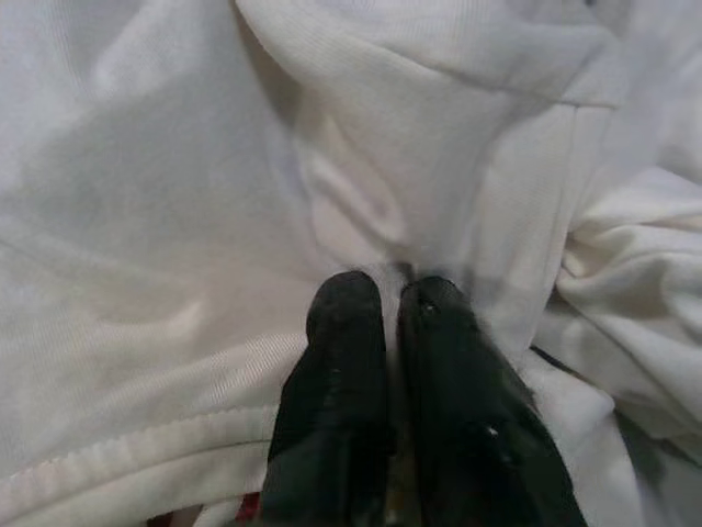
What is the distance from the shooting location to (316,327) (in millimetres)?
76

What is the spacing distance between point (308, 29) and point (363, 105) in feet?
0.051

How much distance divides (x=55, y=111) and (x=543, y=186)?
0.302 ft

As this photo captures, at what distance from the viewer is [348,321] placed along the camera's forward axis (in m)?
0.075

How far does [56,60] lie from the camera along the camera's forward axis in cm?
7.9

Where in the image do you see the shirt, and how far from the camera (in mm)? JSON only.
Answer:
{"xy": [196, 164], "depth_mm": 88}

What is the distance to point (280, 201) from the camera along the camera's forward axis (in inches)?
3.71

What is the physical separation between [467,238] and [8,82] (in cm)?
9.0

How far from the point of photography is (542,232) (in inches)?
3.52

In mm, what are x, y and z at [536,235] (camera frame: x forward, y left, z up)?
(90, -37, 6)

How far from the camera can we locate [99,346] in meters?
0.085

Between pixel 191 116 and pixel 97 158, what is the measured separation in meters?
0.019

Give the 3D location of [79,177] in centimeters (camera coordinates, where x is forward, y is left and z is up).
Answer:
(8.2, 5.1, 1.7)

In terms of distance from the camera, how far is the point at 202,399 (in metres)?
0.084

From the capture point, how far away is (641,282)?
0.082 metres
